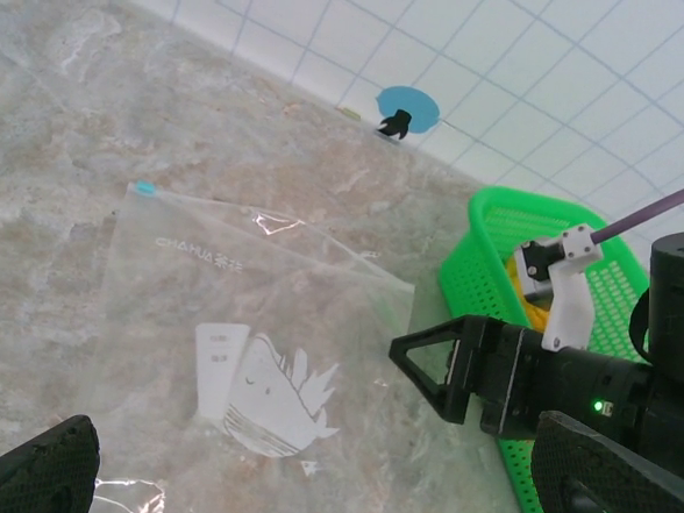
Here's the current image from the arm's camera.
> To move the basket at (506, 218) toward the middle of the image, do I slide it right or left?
Left.
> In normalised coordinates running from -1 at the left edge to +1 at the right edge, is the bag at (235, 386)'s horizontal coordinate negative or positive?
Negative.
